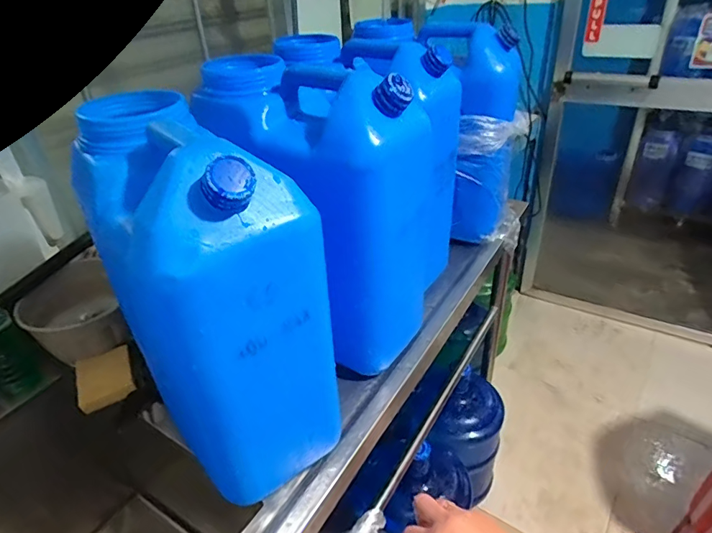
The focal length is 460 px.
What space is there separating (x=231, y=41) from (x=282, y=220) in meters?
1.143

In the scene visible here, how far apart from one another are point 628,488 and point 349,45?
159.4 centimetres

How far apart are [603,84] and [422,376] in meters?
1.141

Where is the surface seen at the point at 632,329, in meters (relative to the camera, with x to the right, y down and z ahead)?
(1.167, 0.266, 1.960)

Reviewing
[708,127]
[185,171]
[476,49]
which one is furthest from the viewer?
[708,127]

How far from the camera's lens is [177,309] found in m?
0.372

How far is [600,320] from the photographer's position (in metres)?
2.009

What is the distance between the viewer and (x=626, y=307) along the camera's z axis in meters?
2.147

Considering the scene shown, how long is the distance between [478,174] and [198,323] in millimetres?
663

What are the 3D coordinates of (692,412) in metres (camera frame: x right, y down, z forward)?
(1.277, 0.556, 1.765)

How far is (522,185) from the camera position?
181.7 centimetres

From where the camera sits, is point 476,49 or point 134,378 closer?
point 134,378

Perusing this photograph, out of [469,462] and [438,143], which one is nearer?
[438,143]

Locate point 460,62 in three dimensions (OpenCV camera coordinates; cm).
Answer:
(19.1, -37.3, 85.0)

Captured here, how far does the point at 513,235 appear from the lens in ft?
3.316

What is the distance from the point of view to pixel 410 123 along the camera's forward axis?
0.547 meters

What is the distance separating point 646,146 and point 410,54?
7.065 ft

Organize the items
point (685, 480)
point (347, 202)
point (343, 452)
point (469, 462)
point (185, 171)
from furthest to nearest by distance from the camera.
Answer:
1. point (685, 480)
2. point (469, 462)
3. point (343, 452)
4. point (347, 202)
5. point (185, 171)

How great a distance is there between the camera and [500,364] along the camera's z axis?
185.1 centimetres

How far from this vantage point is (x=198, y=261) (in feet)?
1.160

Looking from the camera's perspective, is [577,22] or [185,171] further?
[577,22]

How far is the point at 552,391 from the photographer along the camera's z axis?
1706 mm

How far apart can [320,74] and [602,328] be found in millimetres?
1848
